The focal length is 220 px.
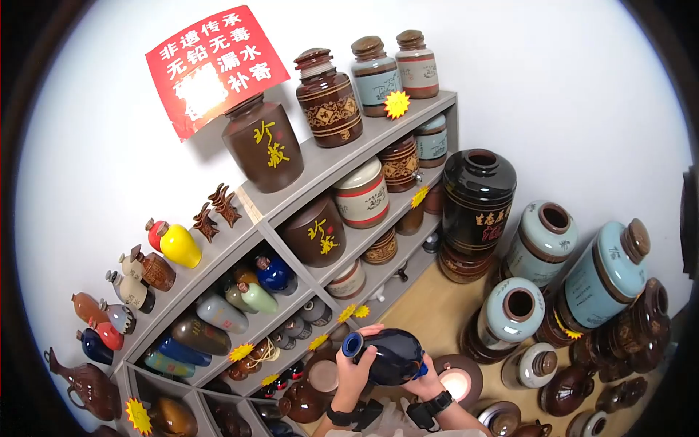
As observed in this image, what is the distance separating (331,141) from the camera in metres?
0.745

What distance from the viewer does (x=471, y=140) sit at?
44.06 inches

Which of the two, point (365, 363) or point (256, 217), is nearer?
point (365, 363)

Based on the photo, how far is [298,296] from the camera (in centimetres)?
86.3

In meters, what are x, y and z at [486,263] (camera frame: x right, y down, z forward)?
(0.838, 0.263, 1.267)

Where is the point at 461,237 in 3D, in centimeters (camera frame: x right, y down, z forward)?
(59.4, 8.2, 118.7)

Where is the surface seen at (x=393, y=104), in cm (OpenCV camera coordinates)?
(13.8, -45.3, 76.4)

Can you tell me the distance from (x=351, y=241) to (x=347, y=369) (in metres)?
0.717

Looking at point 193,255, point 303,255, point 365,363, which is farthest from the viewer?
point 303,255

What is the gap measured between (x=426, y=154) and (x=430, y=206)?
15.46 inches

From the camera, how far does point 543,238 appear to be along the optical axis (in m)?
0.737

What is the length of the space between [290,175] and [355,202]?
29.7 cm

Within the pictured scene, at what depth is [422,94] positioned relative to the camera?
3.044 ft

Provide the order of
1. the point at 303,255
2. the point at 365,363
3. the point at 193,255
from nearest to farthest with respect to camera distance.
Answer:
the point at 365,363
the point at 193,255
the point at 303,255

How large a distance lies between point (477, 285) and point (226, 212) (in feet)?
5.501

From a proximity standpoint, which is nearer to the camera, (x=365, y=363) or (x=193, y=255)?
(x=365, y=363)

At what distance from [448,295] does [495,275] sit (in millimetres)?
386

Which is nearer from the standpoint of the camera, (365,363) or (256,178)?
(365,363)

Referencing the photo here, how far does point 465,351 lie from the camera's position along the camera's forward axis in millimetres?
1041

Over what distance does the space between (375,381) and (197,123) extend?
77.7 cm

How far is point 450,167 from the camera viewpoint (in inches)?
40.75

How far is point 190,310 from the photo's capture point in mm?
585

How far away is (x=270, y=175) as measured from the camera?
65.6cm
